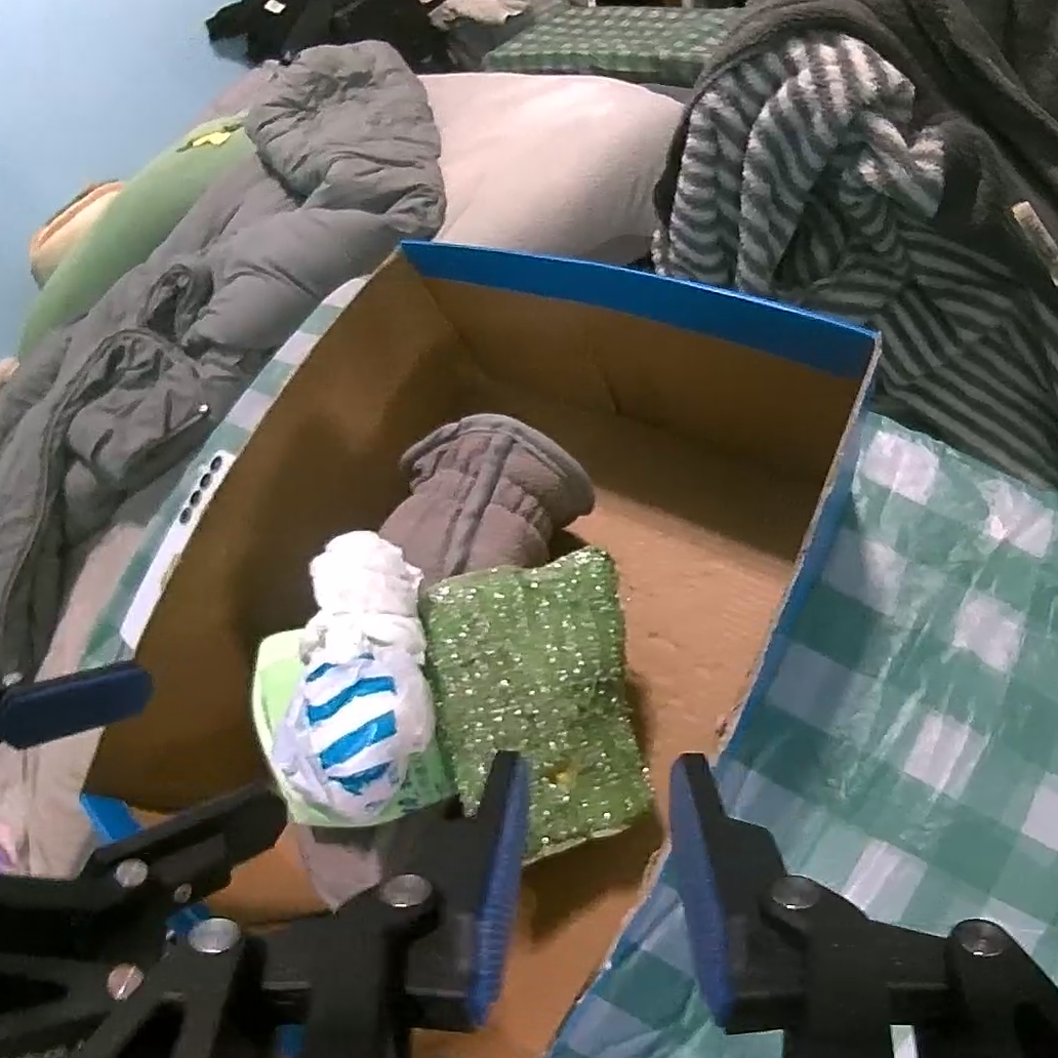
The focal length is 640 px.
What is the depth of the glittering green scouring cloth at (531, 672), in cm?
23.0
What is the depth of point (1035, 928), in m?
0.199
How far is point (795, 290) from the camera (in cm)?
42.1
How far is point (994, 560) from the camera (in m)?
0.251
